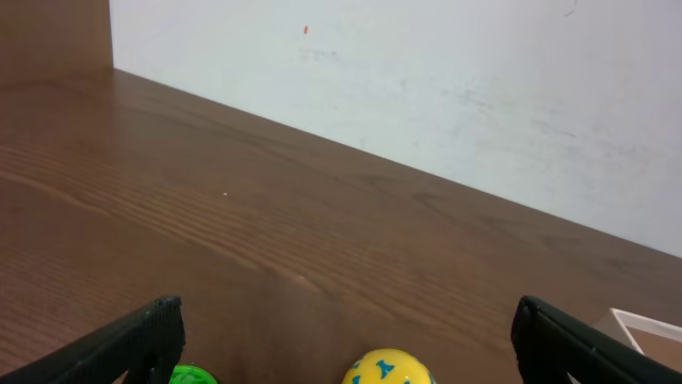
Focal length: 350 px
What's the along-axis gap between the gripper tips and the yellow ball? Answer: Still 6.7 cm.
In the image from the wrist camera, what shift lines the gripper up on the yellow ball? Answer: Translate 2.6 cm to the right and 11.1 cm down.
